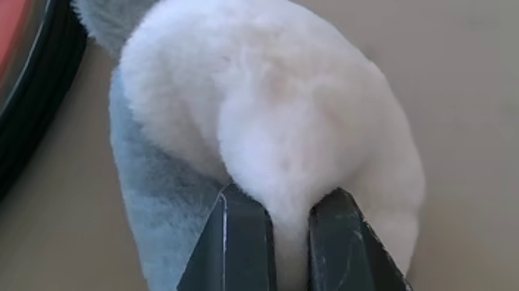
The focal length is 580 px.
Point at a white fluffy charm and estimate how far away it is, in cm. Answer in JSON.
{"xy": [235, 87], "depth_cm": 11.2}
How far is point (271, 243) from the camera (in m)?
0.098
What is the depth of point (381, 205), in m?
0.119
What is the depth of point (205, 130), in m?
0.115
